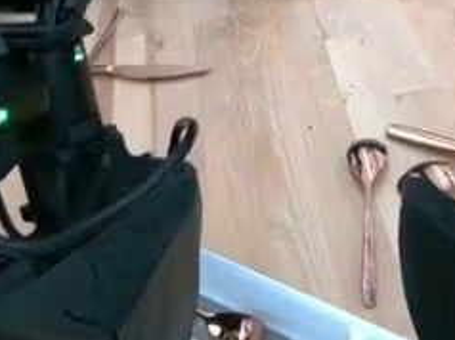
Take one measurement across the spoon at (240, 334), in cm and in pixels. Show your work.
Actual size ~ 4.2 cm
Endpoints: (207, 332), (264, 337)
Size in the image = sqrt((264 - 207)**2 + (337 - 332)**2) = 57 px
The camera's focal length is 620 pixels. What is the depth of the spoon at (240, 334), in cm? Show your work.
Distance = focal length * actual size / size in the image = 620 * 4.2 / 57 = 45.7 cm
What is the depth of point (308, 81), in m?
0.63
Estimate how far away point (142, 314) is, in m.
0.07
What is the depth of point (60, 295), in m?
0.06
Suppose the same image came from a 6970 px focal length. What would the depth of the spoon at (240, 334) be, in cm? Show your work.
Distance = focal length * actual size / size in the image = 6970 * 4.2 / 57 = 513.6 cm
